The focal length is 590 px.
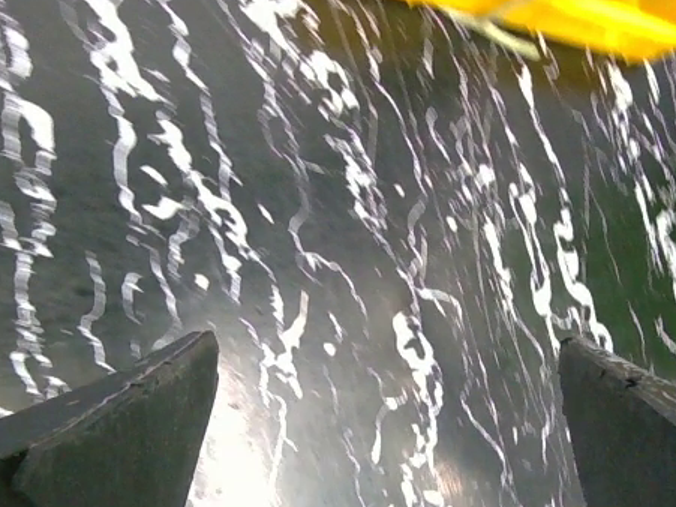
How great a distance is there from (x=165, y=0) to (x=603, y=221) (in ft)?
1.275

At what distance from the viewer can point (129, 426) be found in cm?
10.4

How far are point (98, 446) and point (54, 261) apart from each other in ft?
0.850

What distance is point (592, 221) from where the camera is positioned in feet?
1.638

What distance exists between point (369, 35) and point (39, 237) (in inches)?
10.36

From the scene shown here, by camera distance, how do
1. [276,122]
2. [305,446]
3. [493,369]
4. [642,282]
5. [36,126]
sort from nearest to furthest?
[36,126]
[305,446]
[276,122]
[493,369]
[642,282]

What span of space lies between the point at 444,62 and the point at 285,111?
0.147 m

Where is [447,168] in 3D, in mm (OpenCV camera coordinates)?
(84, -65, 443)

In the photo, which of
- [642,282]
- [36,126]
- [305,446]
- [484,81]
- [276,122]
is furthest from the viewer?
[642,282]

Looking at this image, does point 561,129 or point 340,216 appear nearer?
point 340,216

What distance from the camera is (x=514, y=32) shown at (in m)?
0.498

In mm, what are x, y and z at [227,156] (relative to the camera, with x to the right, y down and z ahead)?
(-68, -60, 375)

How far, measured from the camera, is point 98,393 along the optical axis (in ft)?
0.339

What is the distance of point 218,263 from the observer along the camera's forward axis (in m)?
0.360

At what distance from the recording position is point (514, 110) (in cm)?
48.4

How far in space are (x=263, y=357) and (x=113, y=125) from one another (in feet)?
0.528

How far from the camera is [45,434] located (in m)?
0.086

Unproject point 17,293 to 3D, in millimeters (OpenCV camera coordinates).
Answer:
(-165, 21, 315)

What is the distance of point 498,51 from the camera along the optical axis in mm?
488

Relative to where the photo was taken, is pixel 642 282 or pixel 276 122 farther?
pixel 642 282

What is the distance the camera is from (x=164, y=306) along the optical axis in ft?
1.124

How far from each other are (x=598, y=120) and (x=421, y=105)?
197 mm

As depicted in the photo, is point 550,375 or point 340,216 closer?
point 340,216
